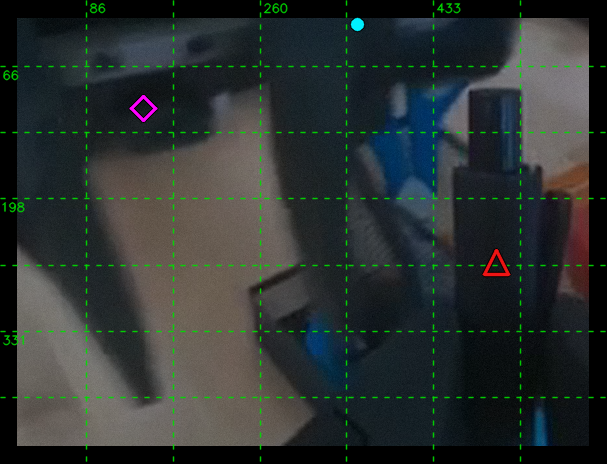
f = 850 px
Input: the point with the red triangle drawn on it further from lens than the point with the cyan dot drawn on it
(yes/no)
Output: No.
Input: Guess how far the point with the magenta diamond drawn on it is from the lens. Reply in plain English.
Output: It's 206 mm away.
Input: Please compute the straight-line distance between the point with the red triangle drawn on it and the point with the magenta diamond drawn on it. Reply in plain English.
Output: Best guess: 130 mm.
